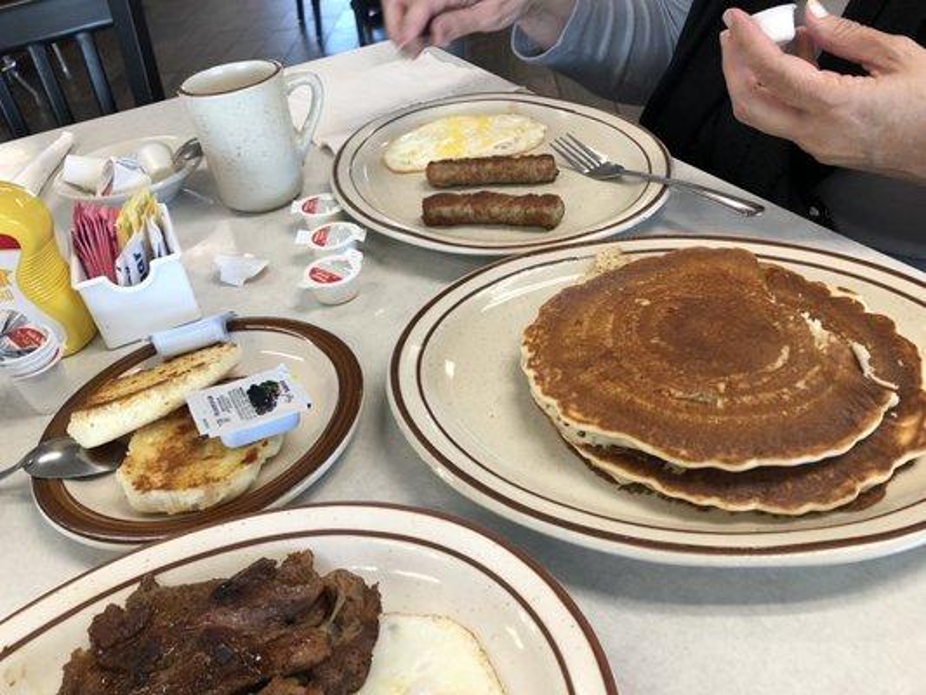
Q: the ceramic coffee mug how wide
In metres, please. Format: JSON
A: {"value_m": 0.087}
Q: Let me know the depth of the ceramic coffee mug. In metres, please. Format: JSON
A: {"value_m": 0.782}
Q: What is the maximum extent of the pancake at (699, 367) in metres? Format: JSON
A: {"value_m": 0.200}
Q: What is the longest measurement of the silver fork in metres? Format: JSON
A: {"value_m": 0.162}
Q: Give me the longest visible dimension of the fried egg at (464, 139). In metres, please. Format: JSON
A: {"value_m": 0.129}
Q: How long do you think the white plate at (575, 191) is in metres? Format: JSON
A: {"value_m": 0.246}
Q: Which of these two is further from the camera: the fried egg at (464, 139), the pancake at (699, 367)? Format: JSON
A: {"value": "fried egg"}
